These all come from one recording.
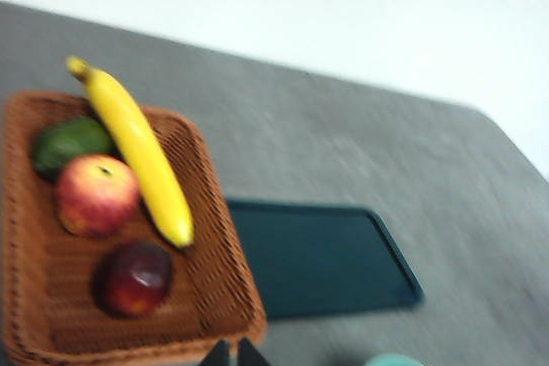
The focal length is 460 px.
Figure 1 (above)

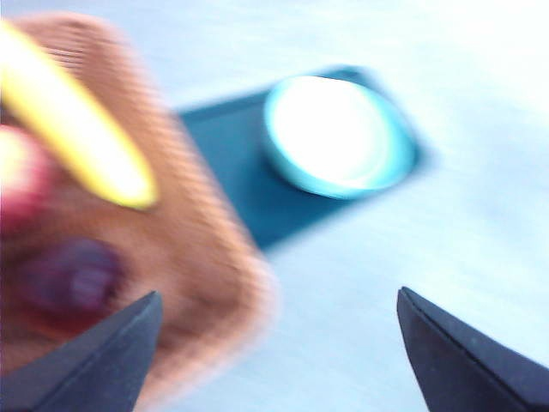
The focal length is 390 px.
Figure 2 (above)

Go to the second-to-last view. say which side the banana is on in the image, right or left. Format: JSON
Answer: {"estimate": "left"}
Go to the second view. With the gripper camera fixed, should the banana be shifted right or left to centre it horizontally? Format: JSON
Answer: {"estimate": "right"}
